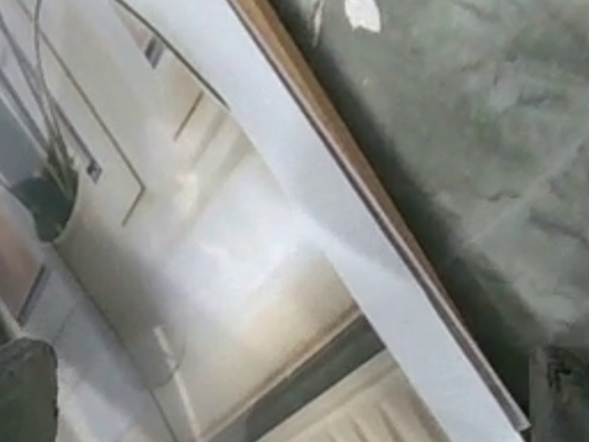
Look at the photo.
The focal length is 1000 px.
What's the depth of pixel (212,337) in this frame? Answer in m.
0.206

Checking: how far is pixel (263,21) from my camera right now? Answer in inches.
6.2

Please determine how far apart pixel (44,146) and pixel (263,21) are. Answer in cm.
8.9

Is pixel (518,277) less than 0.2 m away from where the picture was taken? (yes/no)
yes

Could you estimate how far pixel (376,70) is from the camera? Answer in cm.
15.1

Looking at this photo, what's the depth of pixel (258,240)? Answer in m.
0.179

